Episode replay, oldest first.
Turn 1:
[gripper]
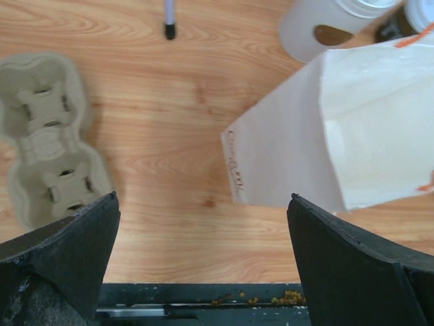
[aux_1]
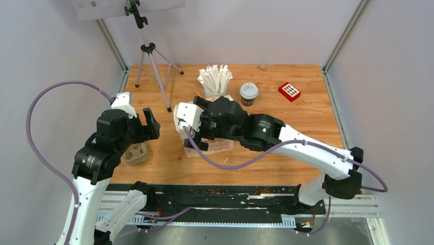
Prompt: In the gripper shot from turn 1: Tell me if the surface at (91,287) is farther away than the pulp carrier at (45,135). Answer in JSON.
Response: {"estimate": false}

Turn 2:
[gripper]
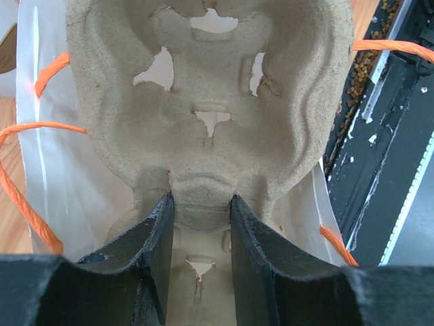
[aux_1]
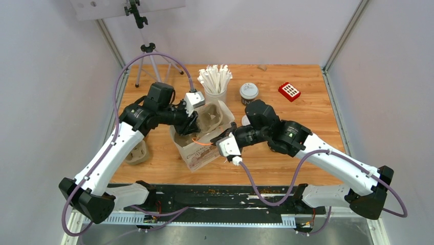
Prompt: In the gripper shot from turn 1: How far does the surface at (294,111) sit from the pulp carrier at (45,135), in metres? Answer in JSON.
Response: {"estimate_m": 0.274}

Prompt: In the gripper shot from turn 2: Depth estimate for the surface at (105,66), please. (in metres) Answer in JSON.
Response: {"estimate_m": 0.117}

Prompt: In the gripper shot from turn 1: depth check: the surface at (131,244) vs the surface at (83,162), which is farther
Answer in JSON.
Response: {"estimate": "surface at (131,244)"}

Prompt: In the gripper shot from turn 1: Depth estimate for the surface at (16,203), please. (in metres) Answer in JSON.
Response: {"estimate_m": 0.313}

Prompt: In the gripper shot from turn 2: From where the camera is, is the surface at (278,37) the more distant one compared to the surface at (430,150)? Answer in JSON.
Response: {"estimate": false}

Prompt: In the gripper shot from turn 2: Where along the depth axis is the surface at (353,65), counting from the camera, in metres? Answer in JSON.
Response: {"estimate_m": 0.447}

